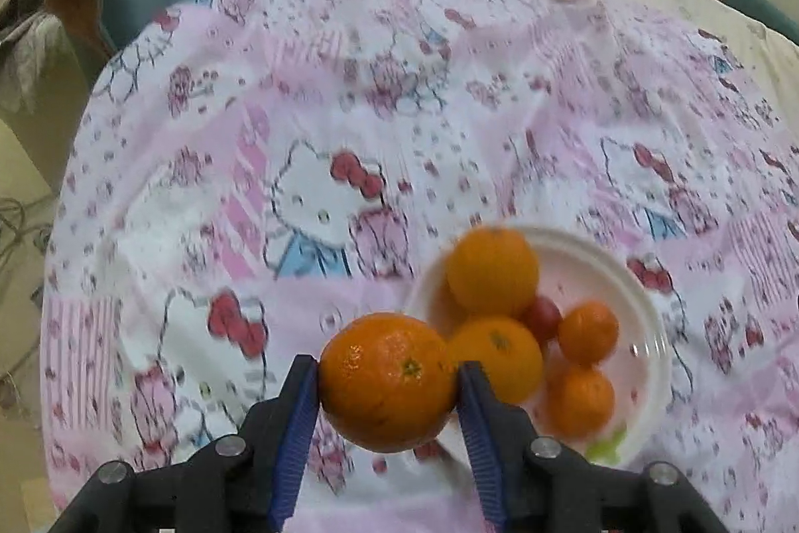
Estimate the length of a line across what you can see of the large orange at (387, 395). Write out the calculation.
Real size ≈ 4.1 cm
Edge pixels: (387, 312), (387, 452)
Size in pixels = 452 - 312 = 140 px
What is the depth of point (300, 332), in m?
0.25
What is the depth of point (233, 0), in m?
0.37
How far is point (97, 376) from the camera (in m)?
0.24
